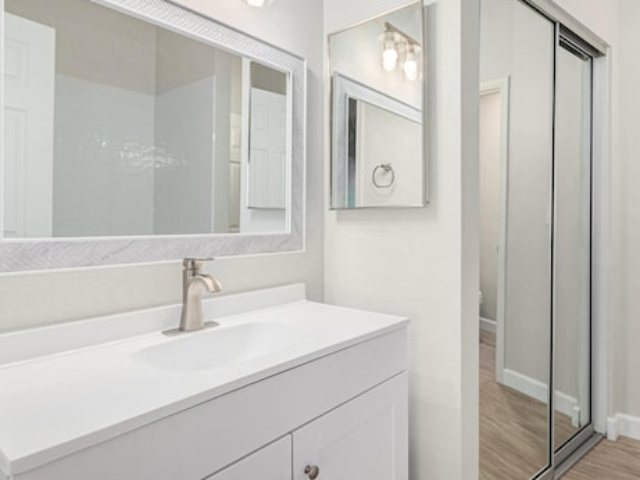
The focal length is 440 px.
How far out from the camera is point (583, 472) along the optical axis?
191cm

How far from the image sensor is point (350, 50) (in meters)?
1.57

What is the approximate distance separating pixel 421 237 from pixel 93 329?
935mm

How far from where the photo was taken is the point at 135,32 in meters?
1.23

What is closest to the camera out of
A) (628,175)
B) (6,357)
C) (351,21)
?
(6,357)

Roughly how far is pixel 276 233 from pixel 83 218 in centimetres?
60

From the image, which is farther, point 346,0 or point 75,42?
point 346,0

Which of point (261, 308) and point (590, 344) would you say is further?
point (590, 344)

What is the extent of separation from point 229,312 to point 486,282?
0.89m

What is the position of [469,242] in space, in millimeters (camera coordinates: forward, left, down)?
(1333, -468, 6)

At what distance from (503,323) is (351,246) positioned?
0.64 metres

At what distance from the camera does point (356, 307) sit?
1633 millimetres

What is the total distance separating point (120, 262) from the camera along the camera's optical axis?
120cm

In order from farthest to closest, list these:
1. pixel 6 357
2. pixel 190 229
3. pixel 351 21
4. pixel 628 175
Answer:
1. pixel 628 175
2. pixel 351 21
3. pixel 190 229
4. pixel 6 357

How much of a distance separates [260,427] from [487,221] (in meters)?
1.09

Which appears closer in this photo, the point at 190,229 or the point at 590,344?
the point at 190,229

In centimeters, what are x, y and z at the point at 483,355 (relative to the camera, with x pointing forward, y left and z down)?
(148, -56, 40)

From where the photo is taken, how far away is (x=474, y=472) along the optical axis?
1375 millimetres

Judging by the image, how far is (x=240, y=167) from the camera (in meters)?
1.47

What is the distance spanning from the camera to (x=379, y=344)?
3.99 ft

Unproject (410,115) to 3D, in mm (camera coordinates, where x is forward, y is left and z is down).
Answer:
(1395, -295, -403)

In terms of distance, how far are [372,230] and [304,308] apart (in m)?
0.36

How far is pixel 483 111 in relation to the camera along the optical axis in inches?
60.4
